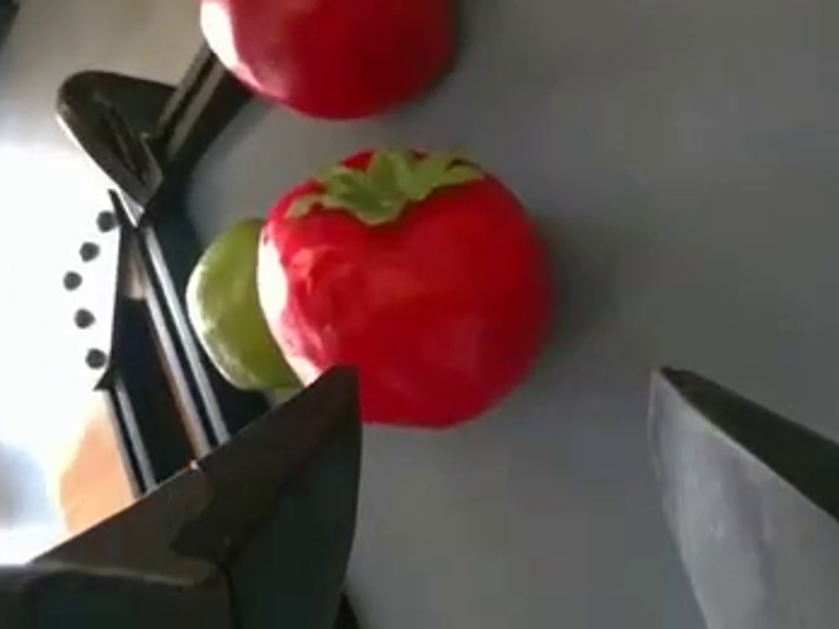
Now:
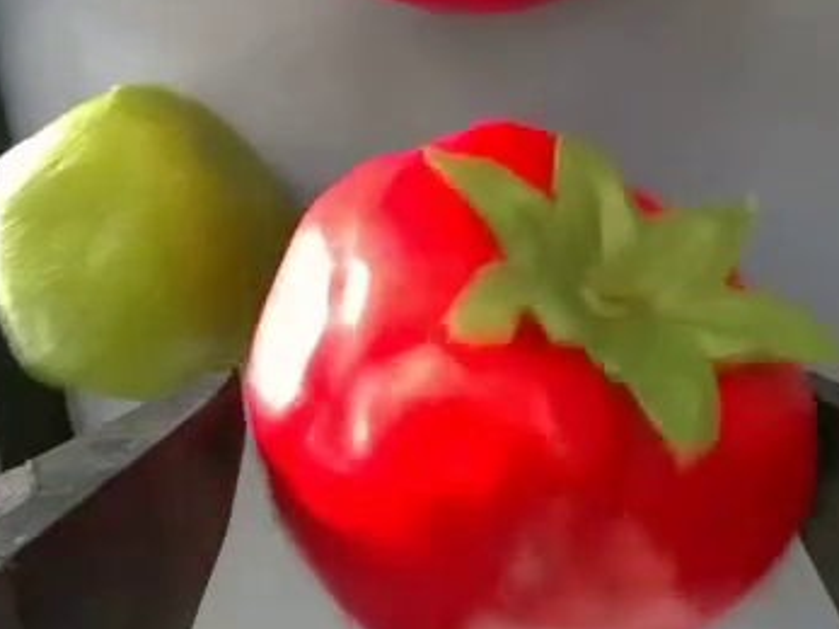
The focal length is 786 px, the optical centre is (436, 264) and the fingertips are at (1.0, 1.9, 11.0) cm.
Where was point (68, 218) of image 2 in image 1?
[219, 287]
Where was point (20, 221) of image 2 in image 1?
[200, 298]
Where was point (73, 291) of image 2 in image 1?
[227, 323]
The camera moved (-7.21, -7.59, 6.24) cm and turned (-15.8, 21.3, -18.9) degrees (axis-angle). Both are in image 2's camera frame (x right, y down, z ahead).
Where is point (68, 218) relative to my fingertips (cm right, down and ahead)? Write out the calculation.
In image 1: (219, 287)
Lens distortion: small
With the camera's turn undone = (219, 287) rotated by (15.8, -21.3, 18.9) degrees = (-121, -100)
Parallax in y = -100 - 218 = -318 px
Pixels from centre = -100 - 264 = -364 px
Depth = (focal length * move down - pixels from centre * move ahead) / parallax = (786 * (-7.59) - (-364) * 6.24) / (-318) = (-5965.74 - (-2271.36)) / (-318) = -3694.38 / (-318) = 11.6 cm
Right of the camera = (x - centre x) * depth / focal length = (68 - 436) * 11.6 / 786 = -5.4 cm
Down from the camera = (y - centre y) * depth / focal length = (218 - 264) * 11.6 / 786 = -0.7 cm
Offset = (right, down, depth) - fingertips = (-5.4, -0.7, 11.6) - (1.0, 1.9, 11.0) = (-6.4, -2.6, 0.6) cm
Is that point where the fingertips would close? no
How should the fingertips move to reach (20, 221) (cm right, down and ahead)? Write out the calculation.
In image 1: (200, 298)
Lens distortion: small
With the camera's turn undone = (200, 298) rotated by (15.8, -21.3, 18.9) degrees = (-152, -97)
Parallax in y = -97 - 221 = -318 px
Pixels from centre = -97 - 264 = -361 px
Depth = (focal length * move down - pixels from centre * move ahead) / parallax = (786 * (-7.59) - (-361) * 6.24) / (-318) = (-5965.74 - (-2252.64)) / (-318) = -3713.1 / (-318) = 11.7 cm
Right of the camera = (x - centre x) * depth / focal length = (20 - 436) * 11.7 / 786 = -6.2 cm
Down from the camera = (y - centre y) * depth / focal length = (221 - 264) * 11.7 / 786 = -0.6 cm
Offset = (right, down, depth) - fingertips = (-6.2, -0.6, 11.7) - (1.0, 1.9, 11.0) = (-7.2, -2.5, 0.7) cm
Is that point where the fingertips would close? no
